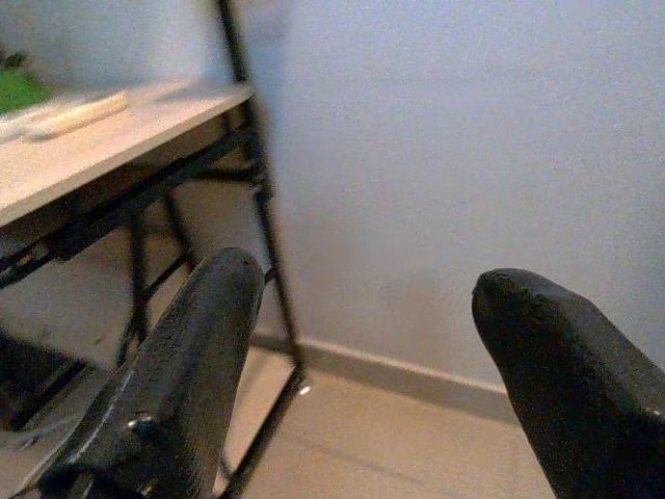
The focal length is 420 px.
d_depth(the point at (236,55), the point at (565,304)): 55.2cm
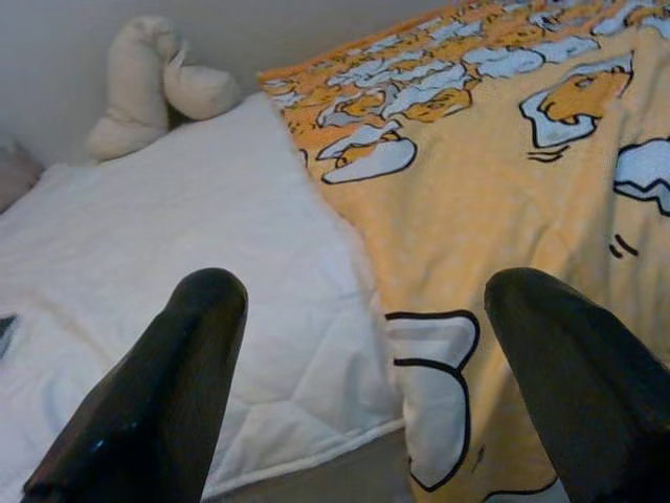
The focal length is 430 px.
d_depth(the point at (230,218), the point at (578,344)): 55.0cm
